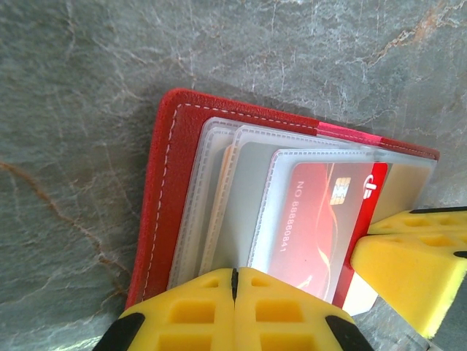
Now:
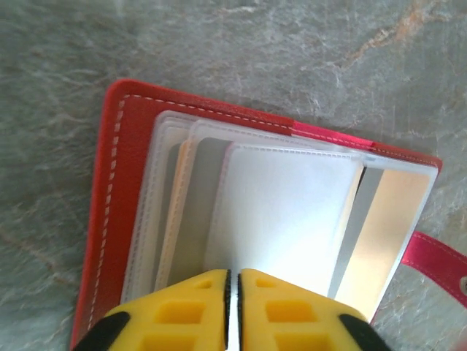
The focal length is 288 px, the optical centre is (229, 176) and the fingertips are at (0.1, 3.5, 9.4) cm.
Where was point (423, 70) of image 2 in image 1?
[432, 71]
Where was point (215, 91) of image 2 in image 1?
[262, 78]
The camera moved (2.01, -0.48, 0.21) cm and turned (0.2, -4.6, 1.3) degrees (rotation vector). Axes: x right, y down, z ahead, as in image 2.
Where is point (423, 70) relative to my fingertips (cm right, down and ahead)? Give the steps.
Match in image 1: (432, 71)
Lens distortion: small
Without the rotation = (432, 71) rotated by (-0.2, 4.6, -1.3) degrees = (466, 60)
Disparity in x = 466 - 423 = 43 px
Pixels from centre = 466 - 229 = 237 px
Depth = (focal length × move right - pixels from centre × move ahead) / disparity = (288 × 2.01 - 237 × 0.21) / 43 = (578.88 - 49.77) / 43 = 529.11 / 43 = 12.3 cm
Right of the camera = (x - centre x) × depth / focal length = (423 - 229) × 12.3 / 288 = 8.3 cm
Down from the camera = (y - centre y) × depth / focal length = (70 - 176) × 12.3 / 288 = -4.5 cm
From the fingertips = (right, down, depth) - fingertips = (8.3, -4.5, 12.3) - (0.1, 3.5, 9.4) = (8.2, -8.0, 2.9) cm
Between the fingers? no
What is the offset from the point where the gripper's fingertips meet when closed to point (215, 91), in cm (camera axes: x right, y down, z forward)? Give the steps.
Match in image 1: (262, 78)
Lens distortion: small
Without the rotation = (262, 78) rotated by (-0.2, 4.6, -1.3) degrees = (283, 77)
Disparity in x = 283 - 215 = 68 px
Pixels from centre = 283 - 229 = 54 px
Depth = (focal length × move right - pixels from centre × move ahead) / disparity = (288 × 2.01 - 54 × 0.21) / 68 = (578.88 - 11.34) / 68 = 567.54 / 68 = 8.3 cm
Right of the camera = (x - centre x) × depth / focal length = (215 - 229) × 8.3 / 288 = -0.4 cm
Down from the camera = (y - centre y) × depth / focal length = (91 - 176) × 8.3 / 288 = -2.4 cm
From the fingertips = (right, down, depth) - fingertips = (-0.4, -2.4, 8.3) - (0.1, 3.5, 9.4) = (-0.5, -5.9, -1.1) cm
Between the fingers? no
